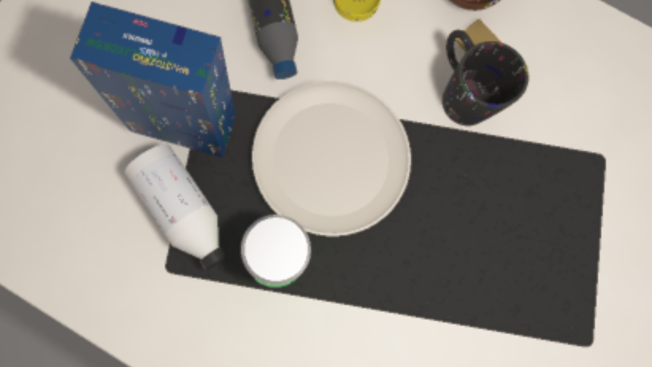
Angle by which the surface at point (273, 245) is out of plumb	90°
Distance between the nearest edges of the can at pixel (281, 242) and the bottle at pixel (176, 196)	2 centimeters
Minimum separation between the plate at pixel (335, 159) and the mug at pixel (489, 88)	6 centimeters
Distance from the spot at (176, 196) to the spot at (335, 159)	21 centimeters
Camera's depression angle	78°
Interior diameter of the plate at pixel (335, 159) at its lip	19 centimeters
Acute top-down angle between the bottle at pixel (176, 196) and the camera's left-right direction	55°
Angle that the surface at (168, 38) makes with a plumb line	90°
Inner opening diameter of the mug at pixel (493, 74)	7 centimeters
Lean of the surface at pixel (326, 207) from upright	89°
